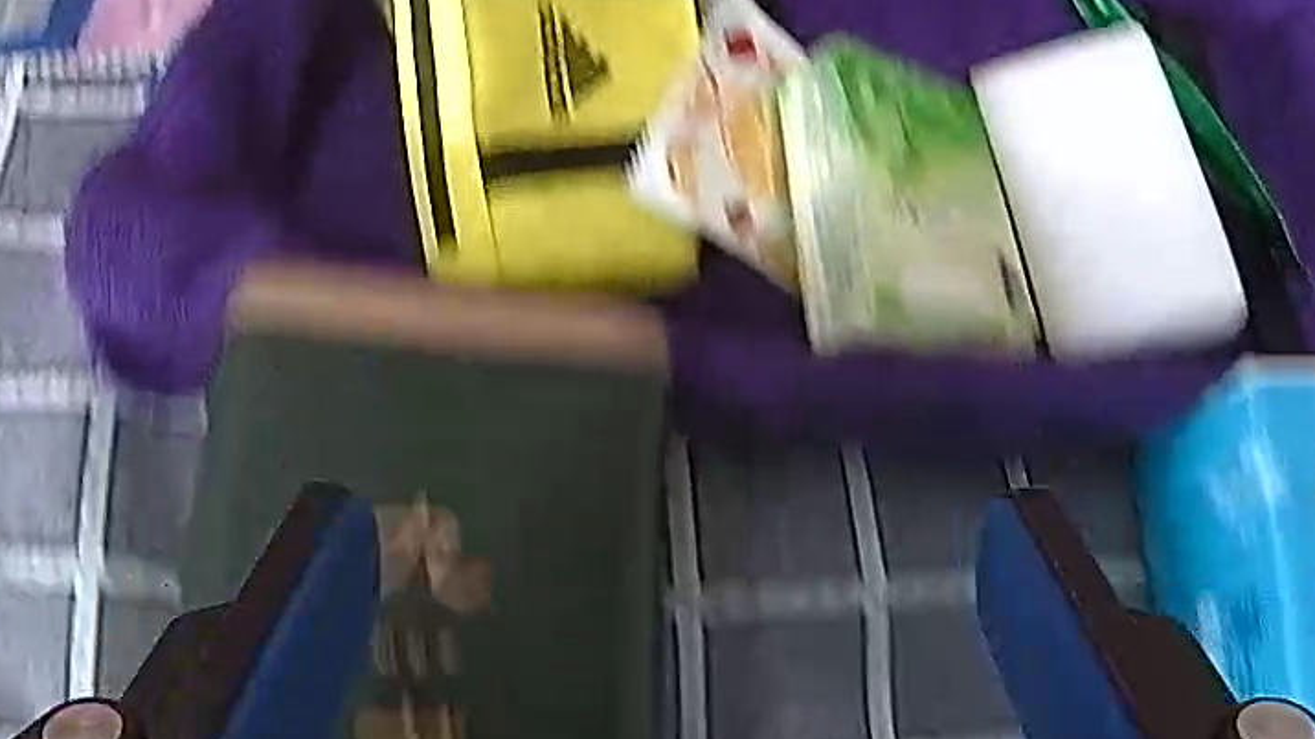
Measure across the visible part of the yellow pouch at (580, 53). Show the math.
True size ~ 6.9 cm
Opposite edges: (396, 39), (689, 62)
Size in the image = sqrt((689 - 396)**2 + (62 - 39)**2) = 294 px
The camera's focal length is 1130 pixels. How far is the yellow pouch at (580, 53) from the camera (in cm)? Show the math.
Depth = focal length * true size / size in the image = 1130 * 6.9 / 294 = 26.5 cm
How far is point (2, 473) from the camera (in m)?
0.211
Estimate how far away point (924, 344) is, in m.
0.241
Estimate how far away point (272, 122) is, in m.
0.243
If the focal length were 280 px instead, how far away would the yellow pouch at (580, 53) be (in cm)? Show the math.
Depth = focal length * true size / size in the image = 280 * 6.9 / 294 = 6.6 cm
